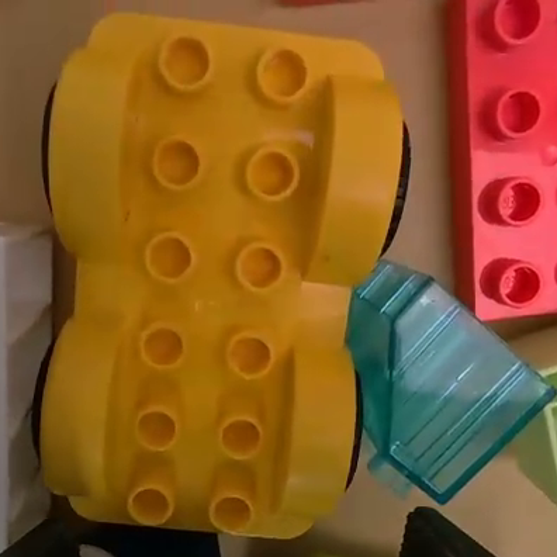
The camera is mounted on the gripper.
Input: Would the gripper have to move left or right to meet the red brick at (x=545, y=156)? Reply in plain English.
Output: right
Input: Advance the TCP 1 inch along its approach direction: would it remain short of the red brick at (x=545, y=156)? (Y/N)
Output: Y
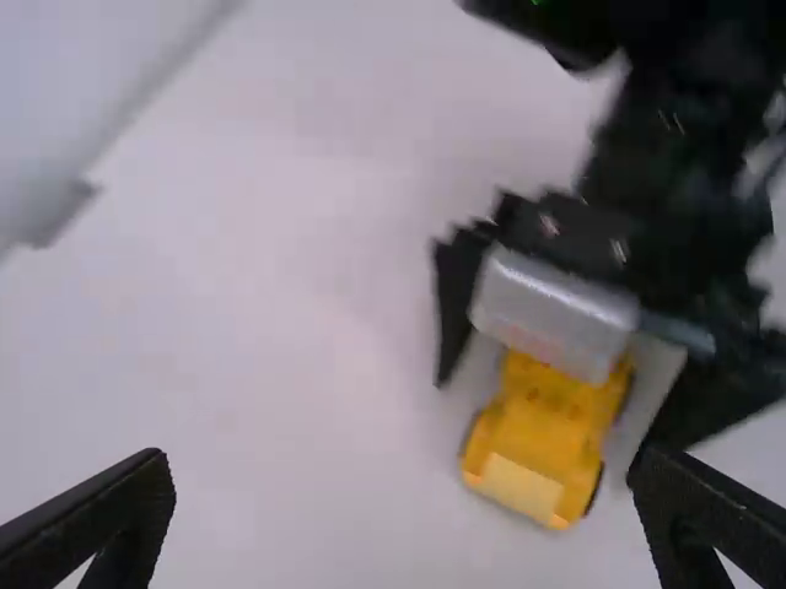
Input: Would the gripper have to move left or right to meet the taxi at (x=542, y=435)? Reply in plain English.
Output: right
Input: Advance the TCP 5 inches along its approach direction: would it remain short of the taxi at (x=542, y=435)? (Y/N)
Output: N
